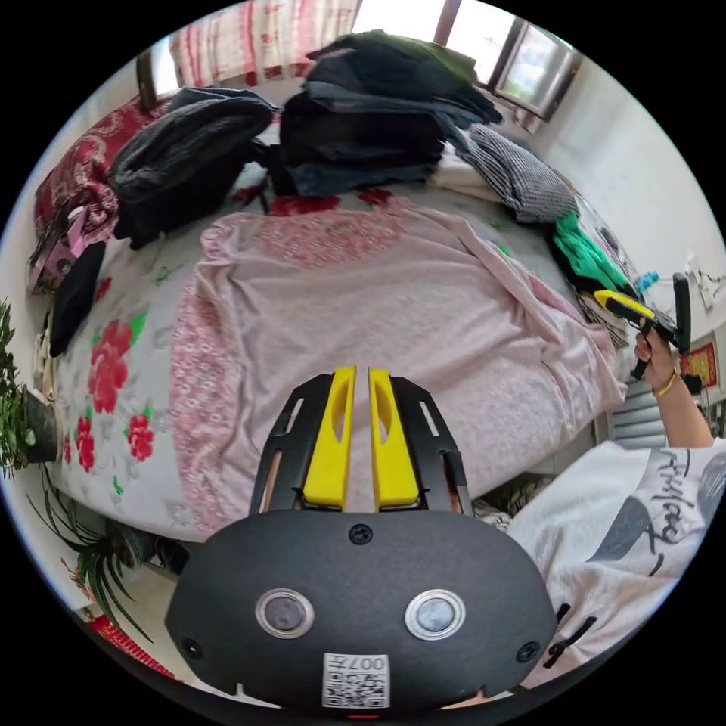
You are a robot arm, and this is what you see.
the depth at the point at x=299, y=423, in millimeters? About 83 millimeters from the camera.
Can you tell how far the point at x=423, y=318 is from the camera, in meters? Roughly 0.310 meters from the viewpoint.
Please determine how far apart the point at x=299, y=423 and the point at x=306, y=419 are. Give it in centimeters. About 0.4 centimeters apart.
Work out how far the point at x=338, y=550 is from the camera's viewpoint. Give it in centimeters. About 4.2 centimeters from the camera.
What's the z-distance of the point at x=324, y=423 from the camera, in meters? I'd estimate 0.085 meters.
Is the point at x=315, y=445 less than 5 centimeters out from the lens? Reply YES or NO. NO
